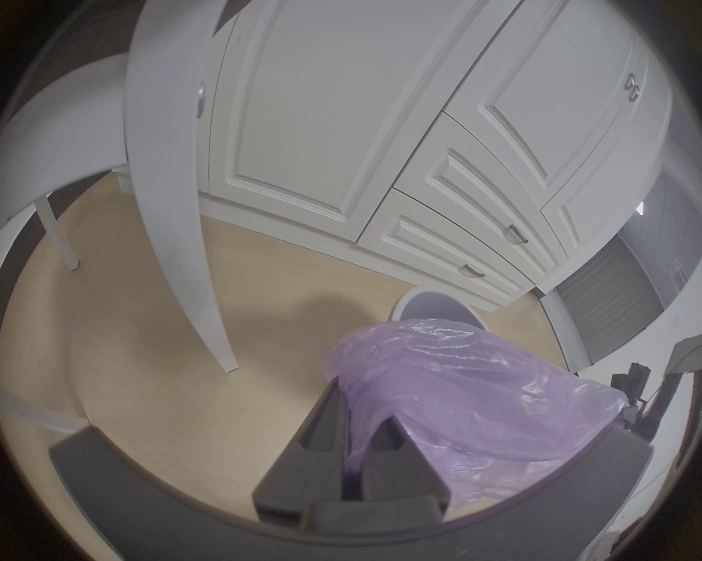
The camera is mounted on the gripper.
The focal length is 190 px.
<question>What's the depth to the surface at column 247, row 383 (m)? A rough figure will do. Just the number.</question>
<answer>0.28</answer>
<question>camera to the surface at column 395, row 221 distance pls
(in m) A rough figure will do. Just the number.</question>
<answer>0.44</answer>
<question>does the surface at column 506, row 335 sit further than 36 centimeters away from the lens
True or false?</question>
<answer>true</answer>
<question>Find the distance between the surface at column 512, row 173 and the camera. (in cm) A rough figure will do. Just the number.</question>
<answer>31</answer>
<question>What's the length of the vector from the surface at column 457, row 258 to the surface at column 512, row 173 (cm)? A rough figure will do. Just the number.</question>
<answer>28</answer>
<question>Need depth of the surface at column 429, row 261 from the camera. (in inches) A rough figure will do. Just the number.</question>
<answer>21</answer>
